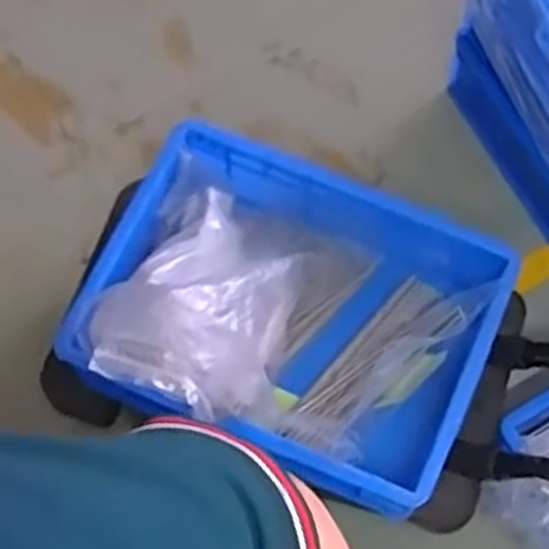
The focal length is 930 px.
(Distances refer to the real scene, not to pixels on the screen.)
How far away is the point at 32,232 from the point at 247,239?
0.362m

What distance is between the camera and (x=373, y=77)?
1.277 m

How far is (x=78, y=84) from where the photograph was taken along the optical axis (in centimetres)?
130.7

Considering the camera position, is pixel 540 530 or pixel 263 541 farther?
pixel 540 530

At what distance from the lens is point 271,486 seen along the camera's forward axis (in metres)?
0.301

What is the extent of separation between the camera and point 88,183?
124.7 centimetres

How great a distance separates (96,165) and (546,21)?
59.4 cm

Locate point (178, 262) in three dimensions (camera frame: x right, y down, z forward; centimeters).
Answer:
(-9.7, -1.0, 96.5)

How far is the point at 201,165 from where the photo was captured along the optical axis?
3.439ft

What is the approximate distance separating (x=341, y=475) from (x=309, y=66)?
2.028 ft

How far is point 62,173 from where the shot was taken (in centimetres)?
124.3

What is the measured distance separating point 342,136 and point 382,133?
0.179 feet

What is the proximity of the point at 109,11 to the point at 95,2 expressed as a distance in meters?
0.025

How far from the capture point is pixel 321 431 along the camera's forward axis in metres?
0.944

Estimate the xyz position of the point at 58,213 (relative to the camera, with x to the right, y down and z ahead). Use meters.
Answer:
(-0.279, -0.076, 1.252)

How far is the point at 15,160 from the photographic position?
49.71 inches

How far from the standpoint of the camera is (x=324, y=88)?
129.9 centimetres

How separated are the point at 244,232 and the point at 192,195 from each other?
0.069 metres

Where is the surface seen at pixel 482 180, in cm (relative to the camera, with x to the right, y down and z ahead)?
(27.6, -12.2, 123.8)
